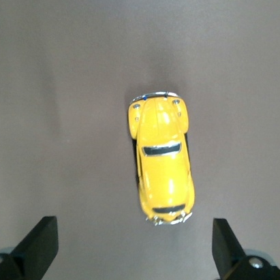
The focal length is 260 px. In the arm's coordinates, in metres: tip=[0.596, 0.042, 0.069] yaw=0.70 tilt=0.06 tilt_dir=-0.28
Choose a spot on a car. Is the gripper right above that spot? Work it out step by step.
Car: pixel (161, 165)
Where the gripper would land: (139, 191)
Error right in the picture ≈ 0.018 m
Error up in the picture ≈ 0.026 m
Picture right, in the arm's axes = (cos(yaw), sin(yaw)) = (cos(0.70), sin(0.70)) = (0.765, 0.644)
Picture up, in the arm's axes = (-sin(yaw), cos(yaw)) = (-0.644, 0.765)
Move = error right · picture right + error up · picture up = 0.018 · (0.765, 0.644) + 0.026 · (-0.644, 0.765) = (-0.003, 0.031) m
New position = tip + move = (0.596, 0.042) + (-0.003, 0.031) = (0.593, 0.073) m
Length of the move = √((-0.003)² + 0.031²) = 0.031 m
Lined up (within 0.02 m)? 0.031 ≥ 0.02, so no
